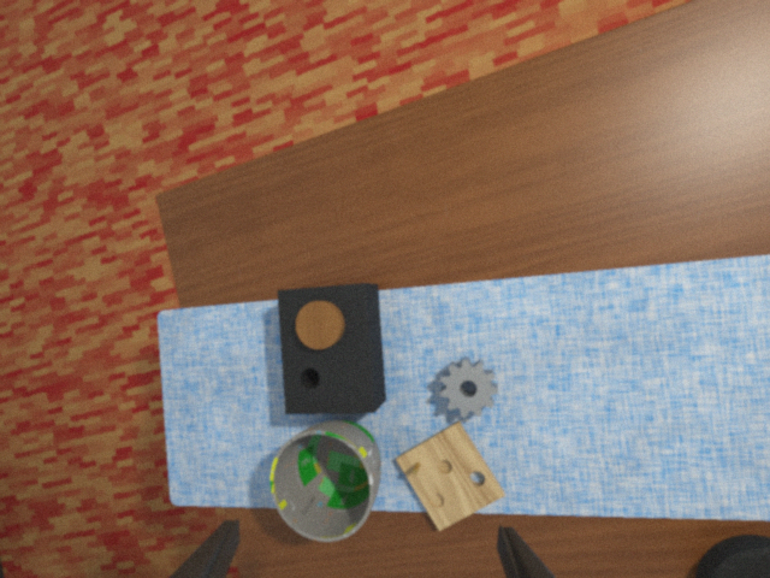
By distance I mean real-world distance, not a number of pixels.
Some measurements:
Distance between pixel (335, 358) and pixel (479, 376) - 0.13 m
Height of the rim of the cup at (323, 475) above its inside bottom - 0.07 m
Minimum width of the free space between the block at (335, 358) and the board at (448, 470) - 0.05 m
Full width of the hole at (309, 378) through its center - 0.02 m
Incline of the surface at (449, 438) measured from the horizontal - 0°
